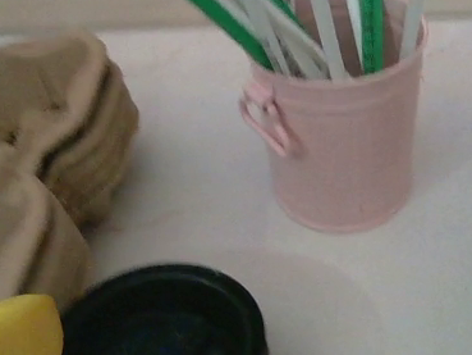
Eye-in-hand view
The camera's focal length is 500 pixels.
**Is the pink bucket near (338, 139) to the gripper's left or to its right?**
right

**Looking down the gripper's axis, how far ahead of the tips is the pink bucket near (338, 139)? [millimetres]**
approximately 153 mm

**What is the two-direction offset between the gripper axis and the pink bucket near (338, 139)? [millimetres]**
right by 16 mm and down by 37 mm

